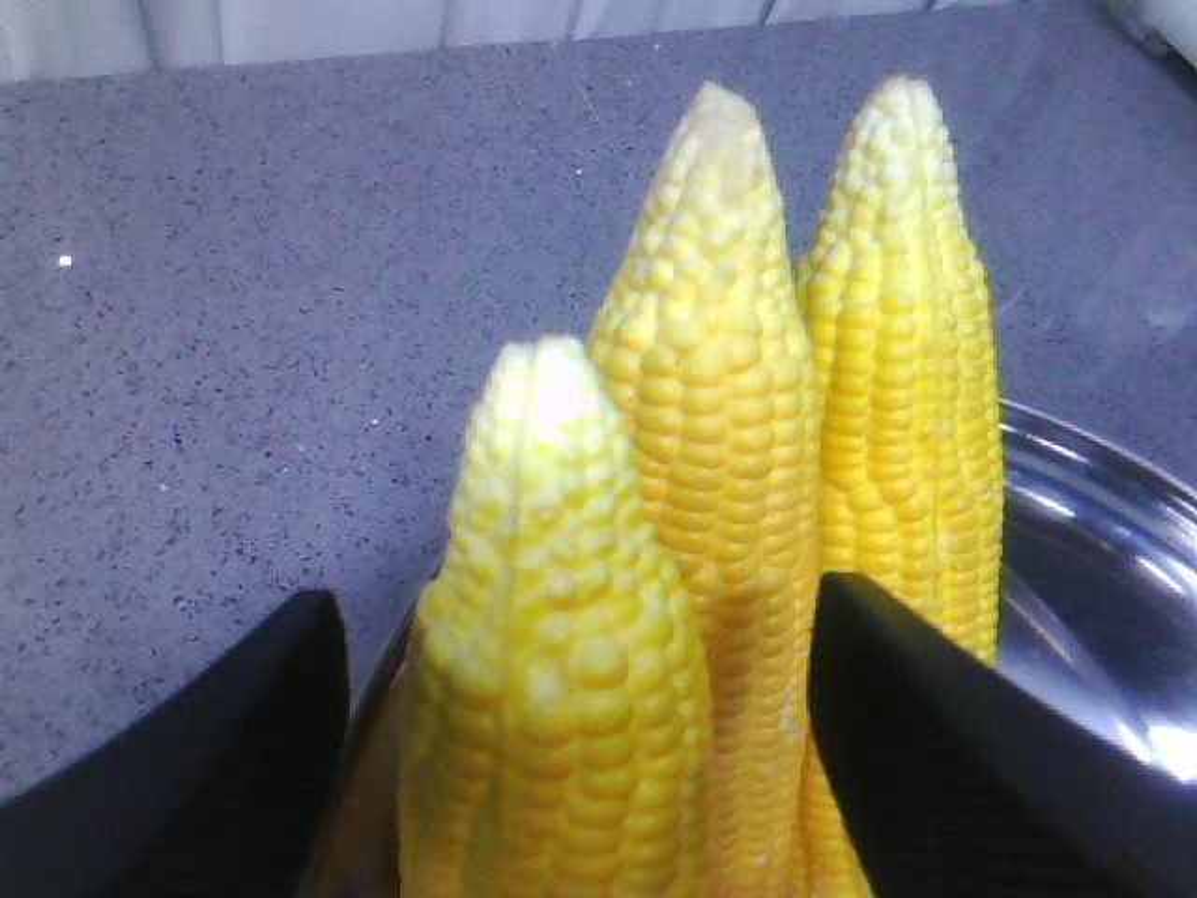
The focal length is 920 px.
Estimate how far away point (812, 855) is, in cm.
19.9
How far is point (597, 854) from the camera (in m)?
0.12
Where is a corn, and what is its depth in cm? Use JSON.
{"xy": [554, 700], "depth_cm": 10.9}
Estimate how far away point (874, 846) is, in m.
0.10
